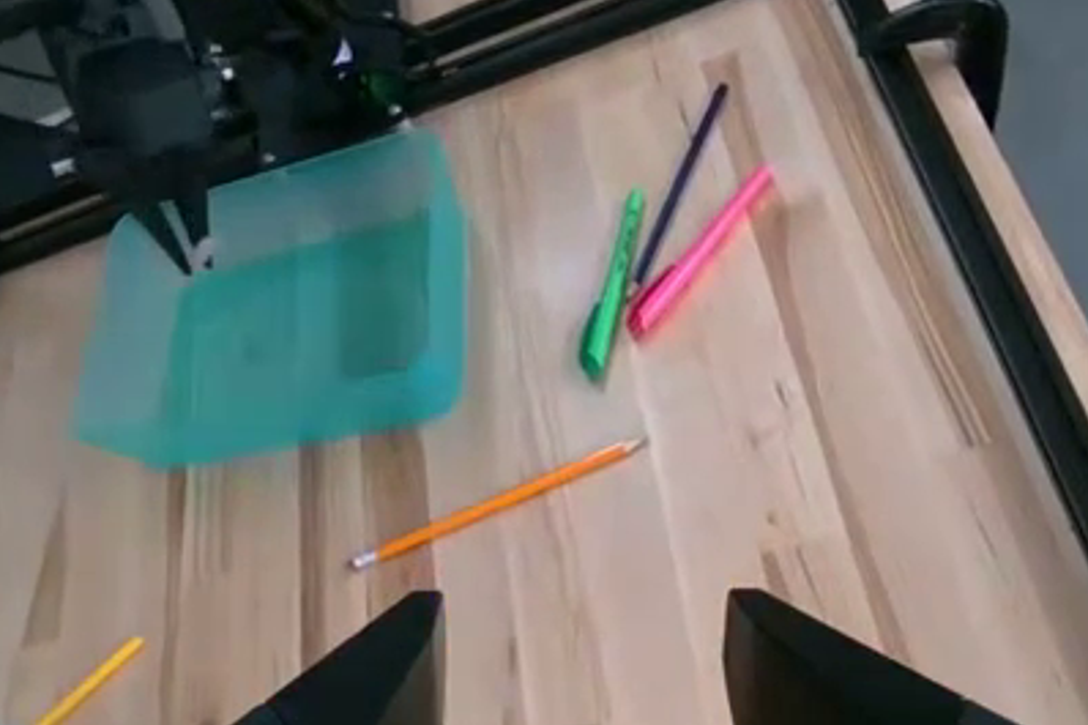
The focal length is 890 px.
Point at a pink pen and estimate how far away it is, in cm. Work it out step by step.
Pixel: (662, 294)
Opposite edges: (630, 330), (773, 175)
Size in the image = √((773 − 630)² + (330 − 175)²) = 211 px
Actual size ≈ 13.6 cm
Distance = focal length × actual size / size in the image = 890 × 13.6 / 211 = 57.4 cm
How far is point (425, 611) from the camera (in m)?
0.097
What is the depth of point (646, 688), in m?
0.450
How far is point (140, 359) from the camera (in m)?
0.633
